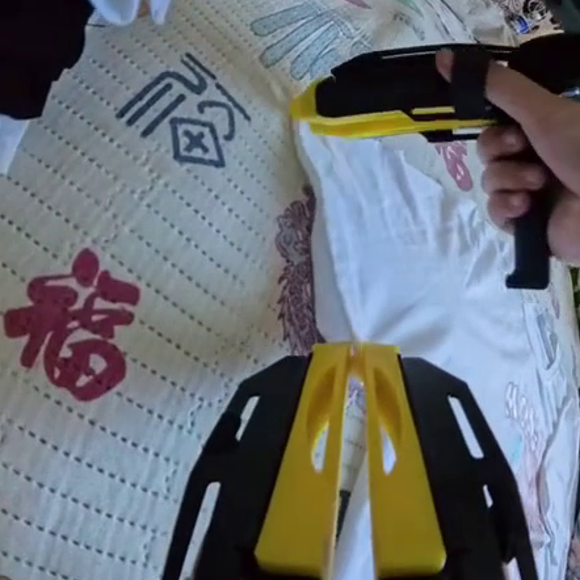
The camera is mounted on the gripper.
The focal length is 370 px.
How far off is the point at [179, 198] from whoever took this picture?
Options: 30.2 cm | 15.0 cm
15.0 cm
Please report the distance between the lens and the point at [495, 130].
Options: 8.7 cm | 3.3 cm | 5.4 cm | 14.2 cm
14.2 cm
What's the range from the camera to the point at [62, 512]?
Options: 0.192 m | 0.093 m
0.093 m
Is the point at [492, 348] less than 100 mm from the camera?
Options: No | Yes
No
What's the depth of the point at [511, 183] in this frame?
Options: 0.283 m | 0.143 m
0.143 m
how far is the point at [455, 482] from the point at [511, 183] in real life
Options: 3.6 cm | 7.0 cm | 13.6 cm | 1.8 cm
13.6 cm
